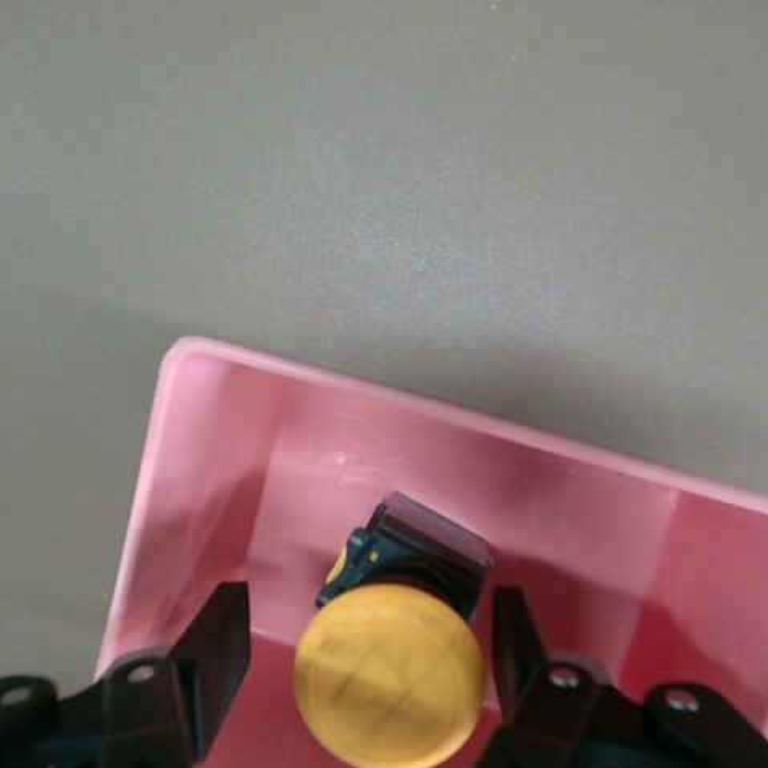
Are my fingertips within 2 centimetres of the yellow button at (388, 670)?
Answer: Nope.
